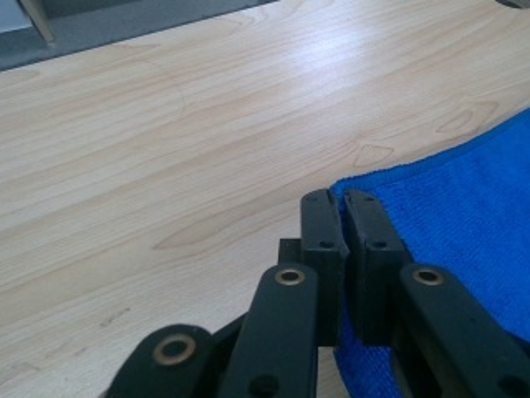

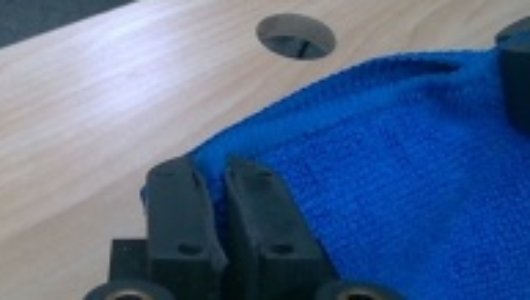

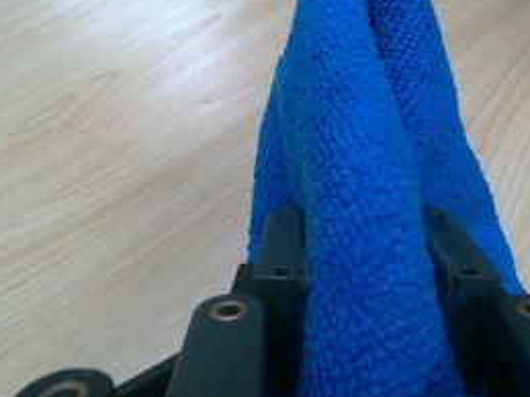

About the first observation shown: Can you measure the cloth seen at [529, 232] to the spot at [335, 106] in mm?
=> 145mm
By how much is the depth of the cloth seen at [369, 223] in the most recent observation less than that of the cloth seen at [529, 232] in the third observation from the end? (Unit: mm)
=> 115mm
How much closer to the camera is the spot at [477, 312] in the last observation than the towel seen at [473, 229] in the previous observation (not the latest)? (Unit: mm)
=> 74mm
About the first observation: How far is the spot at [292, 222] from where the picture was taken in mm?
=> 202mm
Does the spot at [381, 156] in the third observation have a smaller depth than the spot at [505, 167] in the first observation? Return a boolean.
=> True
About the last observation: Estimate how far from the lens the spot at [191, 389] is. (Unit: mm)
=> 55mm
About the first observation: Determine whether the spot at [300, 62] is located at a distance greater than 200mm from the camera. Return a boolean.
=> True
